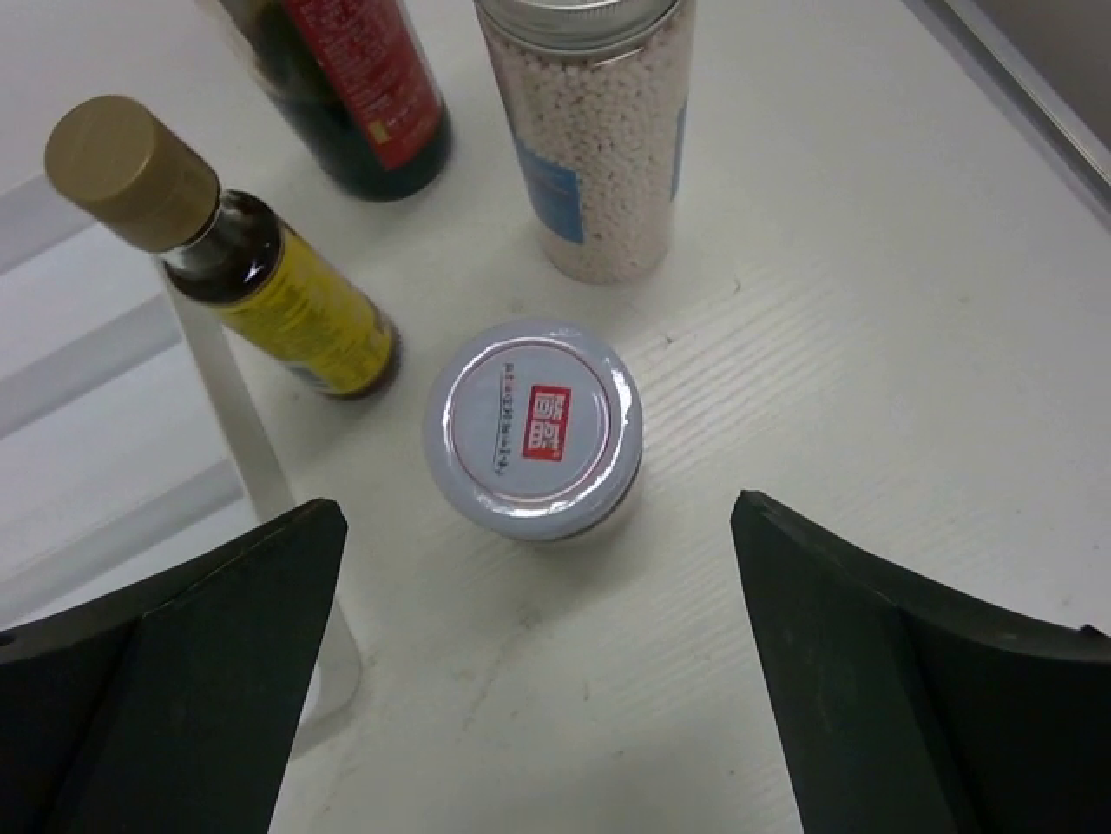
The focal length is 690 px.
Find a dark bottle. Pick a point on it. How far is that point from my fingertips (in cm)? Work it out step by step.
Where the fingertips would meet: pixel (535, 511), depth ≈ 14.9 cm
Dark bottle: pixel (117, 164), depth ≈ 15.3 cm
Ahead = object depth - fingertip depth = 15.3 - 14.9 = 0.4 cm
Right of the fingertips ≈ -9.5 cm
Down from the fingertips ≈ -7.8 cm
Total distance = √(ahead² + right² + down²) = √(0.4² + (-9.5)² + (-7.8)²) = 12.3 cm
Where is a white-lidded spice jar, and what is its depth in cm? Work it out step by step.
Position in the image: (533, 424)
Edge pixels: (532, 320), (532, 541)
Apparent size = 541 - 320 = 221 px
True size ≈ 6.1 cm
Depth = focal length · true size / apparent size = 690 · 6.1 / 221 = 19.0 cm
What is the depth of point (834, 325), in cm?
28.1
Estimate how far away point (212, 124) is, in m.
0.336
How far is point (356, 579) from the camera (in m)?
0.277
